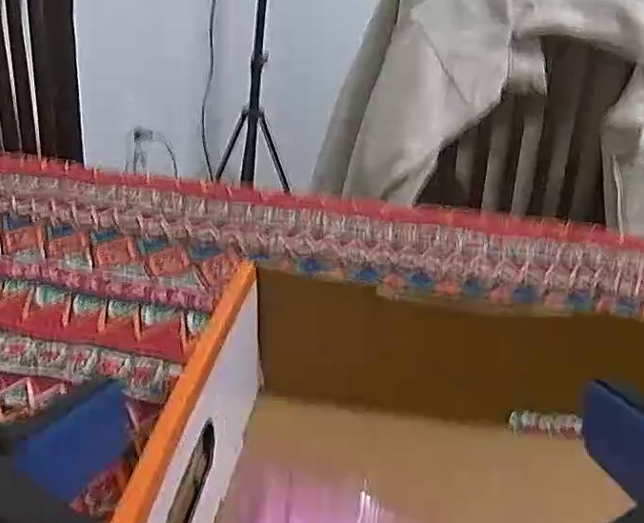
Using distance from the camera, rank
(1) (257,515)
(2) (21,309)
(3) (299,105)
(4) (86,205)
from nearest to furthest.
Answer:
(1) (257,515) → (2) (21,309) → (4) (86,205) → (3) (299,105)

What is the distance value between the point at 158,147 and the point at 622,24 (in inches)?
39.99

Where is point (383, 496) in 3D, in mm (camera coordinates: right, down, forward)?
(25, 101, 295)

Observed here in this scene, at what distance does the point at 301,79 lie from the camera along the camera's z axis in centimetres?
174.0

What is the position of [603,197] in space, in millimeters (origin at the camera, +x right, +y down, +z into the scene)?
(452, -99, 1085)

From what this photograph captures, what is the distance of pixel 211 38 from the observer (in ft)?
5.153

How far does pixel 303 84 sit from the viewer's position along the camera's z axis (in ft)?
5.719

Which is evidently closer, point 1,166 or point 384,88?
point 1,166

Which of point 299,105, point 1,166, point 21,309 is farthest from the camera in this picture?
point 299,105

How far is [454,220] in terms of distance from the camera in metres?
0.556

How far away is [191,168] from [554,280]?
137.4 centimetres

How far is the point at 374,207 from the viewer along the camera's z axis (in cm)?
56.9

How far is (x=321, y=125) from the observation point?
1.793 meters

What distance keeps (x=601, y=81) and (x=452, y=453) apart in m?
0.880

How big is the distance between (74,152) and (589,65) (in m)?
0.823

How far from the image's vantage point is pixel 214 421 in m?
0.270

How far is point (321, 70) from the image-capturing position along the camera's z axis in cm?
173.7

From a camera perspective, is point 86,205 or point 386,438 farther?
point 86,205

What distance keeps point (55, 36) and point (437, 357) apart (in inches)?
34.75

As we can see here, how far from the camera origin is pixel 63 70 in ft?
3.324

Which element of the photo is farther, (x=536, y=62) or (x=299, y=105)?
(x=299, y=105)

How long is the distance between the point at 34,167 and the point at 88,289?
0.216 meters

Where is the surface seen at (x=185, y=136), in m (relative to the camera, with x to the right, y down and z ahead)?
(-0.328, -0.295, 1.668)
